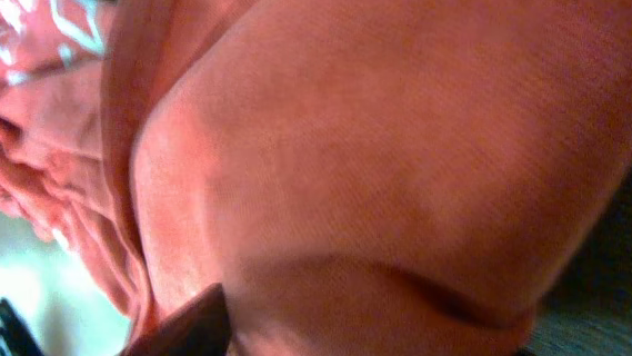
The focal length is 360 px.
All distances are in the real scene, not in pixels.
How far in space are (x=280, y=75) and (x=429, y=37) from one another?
0.04m

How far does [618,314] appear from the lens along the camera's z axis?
2.76 inches

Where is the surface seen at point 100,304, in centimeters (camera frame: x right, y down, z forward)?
(-17.2, 10.0, 29.2)

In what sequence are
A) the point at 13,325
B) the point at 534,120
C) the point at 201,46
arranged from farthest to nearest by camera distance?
the point at 13,325, the point at 201,46, the point at 534,120

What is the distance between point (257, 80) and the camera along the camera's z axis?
103mm

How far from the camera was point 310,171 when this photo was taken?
0.10 metres

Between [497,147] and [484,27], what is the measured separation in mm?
25

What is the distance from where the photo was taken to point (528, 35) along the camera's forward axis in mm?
67

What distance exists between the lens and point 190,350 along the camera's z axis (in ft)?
0.23

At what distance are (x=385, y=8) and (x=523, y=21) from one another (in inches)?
1.16

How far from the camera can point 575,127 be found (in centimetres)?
6.5

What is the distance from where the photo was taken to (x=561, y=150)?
67 millimetres

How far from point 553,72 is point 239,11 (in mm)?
92

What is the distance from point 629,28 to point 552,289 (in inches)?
2.09

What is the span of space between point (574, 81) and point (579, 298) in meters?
0.04

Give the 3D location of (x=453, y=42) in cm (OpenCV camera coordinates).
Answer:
(2.9, -2.9, 7.5)

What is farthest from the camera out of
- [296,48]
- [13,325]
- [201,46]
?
[13,325]

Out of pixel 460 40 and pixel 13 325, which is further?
pixel 13 325

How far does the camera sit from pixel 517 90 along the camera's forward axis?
0.225 feet

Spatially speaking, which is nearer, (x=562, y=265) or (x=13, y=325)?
(x=562, y=265)

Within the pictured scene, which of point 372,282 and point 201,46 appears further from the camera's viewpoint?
point 201,46

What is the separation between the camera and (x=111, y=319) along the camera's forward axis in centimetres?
28.2

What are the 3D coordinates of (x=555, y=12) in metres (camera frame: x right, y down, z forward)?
(0.045, -0.031, 0.064)
